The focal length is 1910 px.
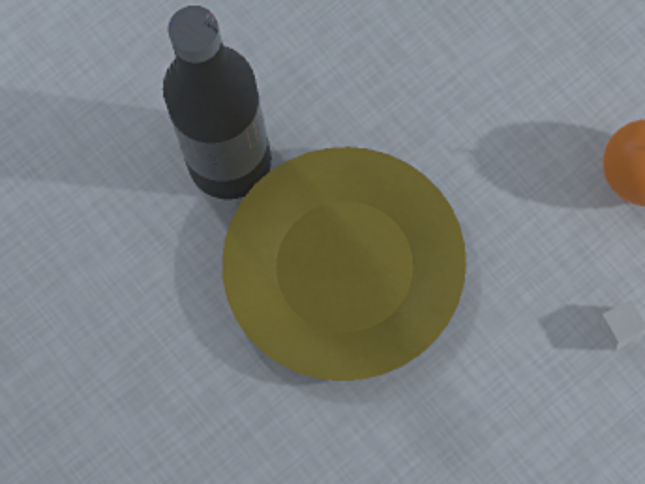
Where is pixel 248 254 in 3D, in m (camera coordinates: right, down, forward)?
(-0.051, 0.008, 1.328)

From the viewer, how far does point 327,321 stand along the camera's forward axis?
1318 mm

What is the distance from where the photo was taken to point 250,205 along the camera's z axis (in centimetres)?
133.6

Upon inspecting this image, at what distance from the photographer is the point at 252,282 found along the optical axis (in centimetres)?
132.2

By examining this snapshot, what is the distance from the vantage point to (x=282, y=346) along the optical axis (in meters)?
1.305

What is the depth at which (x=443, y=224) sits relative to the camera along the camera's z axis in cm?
132.6

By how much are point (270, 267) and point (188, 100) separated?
0.174 metres

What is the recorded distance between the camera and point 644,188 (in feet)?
4.245

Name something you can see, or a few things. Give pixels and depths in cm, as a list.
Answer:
- bottle (214, 107): 120.4 cm
- plate (344, 263): 133.0 cm

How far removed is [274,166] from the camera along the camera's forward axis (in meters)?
1.358

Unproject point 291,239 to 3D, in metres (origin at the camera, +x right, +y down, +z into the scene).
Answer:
(-0.022, -0.002, 1.337)

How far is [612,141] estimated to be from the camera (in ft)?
4.293
